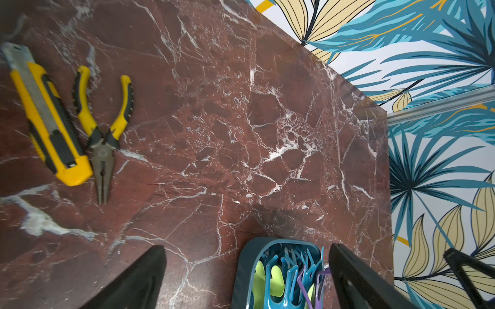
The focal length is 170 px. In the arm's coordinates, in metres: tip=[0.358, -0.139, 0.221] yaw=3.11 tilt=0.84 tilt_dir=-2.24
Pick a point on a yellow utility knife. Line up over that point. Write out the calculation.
Yellow utility knife: at (54, 136)
Going straight down, the gripper lands at: (173, 209)
Error right in the picture ≈ -0.134 m
Error up in the picture ≈ 0.084 m
Picture right, in the arm's axes = (cos(yaw), sin(yaw)) = (cos(3.11), sin(3.11)) = (-1.000, 0.032)
Picture up, in the arm's axes = (-sin(yaw), cos(yaw)) = (-0.032, -1.000)
Move = error right · picture right + error up · picture up = -0.134 · (-1.000, 0.032) + 0.084 · (-0.032, -1.000) = (0.131, -0.088) m
Goal = tip + move = (0.358, -0.139) + (0.131, -0.088) = (0.489, -0.227) m
Distance to move = √(0.131² + (-0.088)²) = 0.158 m
Lined up already (within 0.02 m)? 0.158 ≥ 0.02, so no
